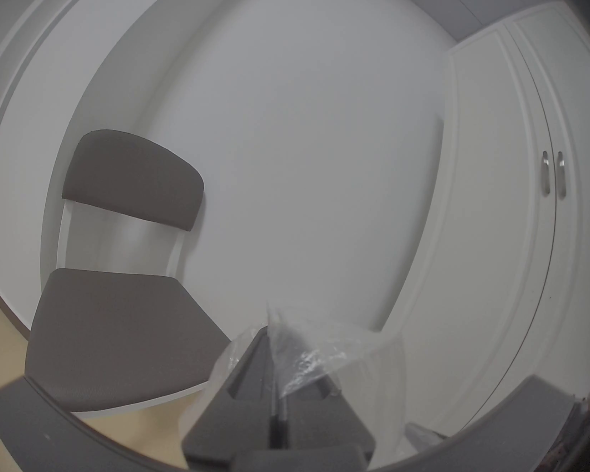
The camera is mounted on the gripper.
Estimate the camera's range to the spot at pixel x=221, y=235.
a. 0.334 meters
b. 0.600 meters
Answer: b. 0.600 meters
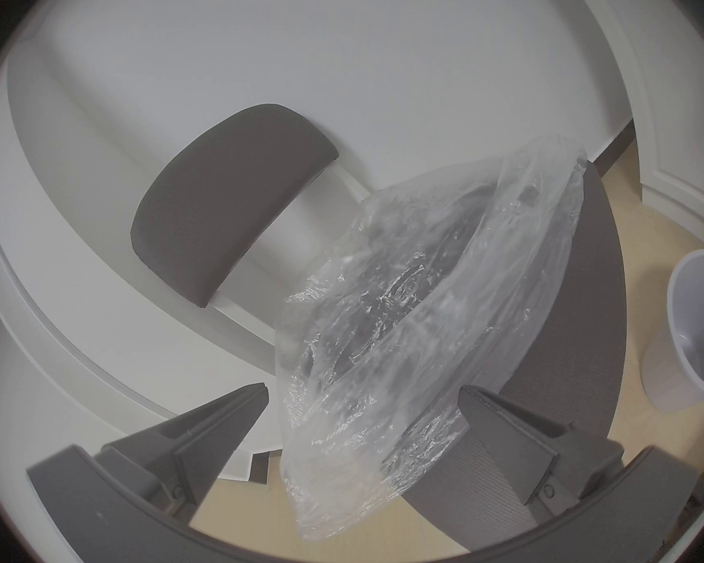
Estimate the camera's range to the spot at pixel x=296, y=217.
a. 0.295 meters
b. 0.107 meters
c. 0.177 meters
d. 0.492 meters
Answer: d. 0.492 meters
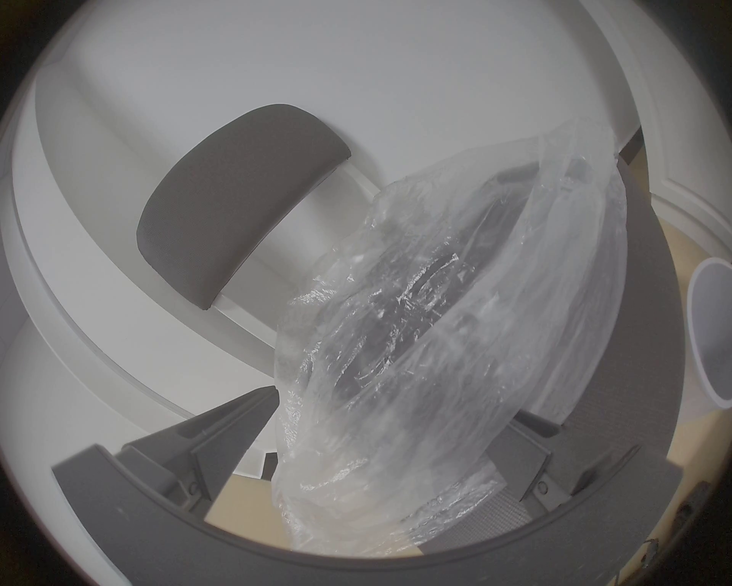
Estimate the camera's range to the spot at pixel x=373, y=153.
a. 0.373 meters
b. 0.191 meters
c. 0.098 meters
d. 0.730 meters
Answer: a. 0.373 meters
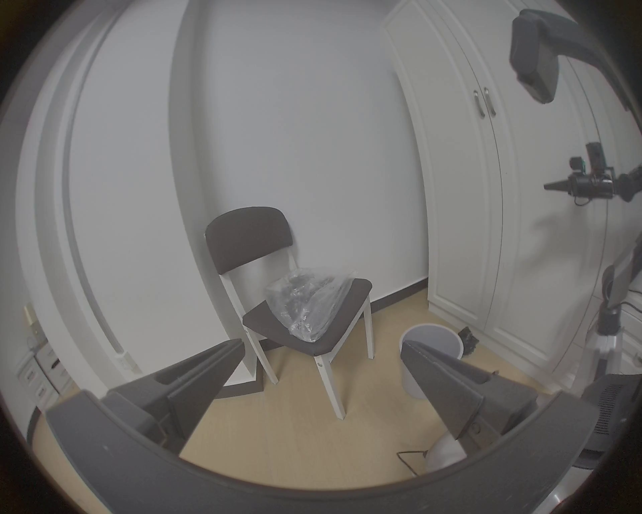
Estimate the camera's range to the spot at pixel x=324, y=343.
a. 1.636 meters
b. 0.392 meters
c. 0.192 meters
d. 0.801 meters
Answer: b. 0.392 meters
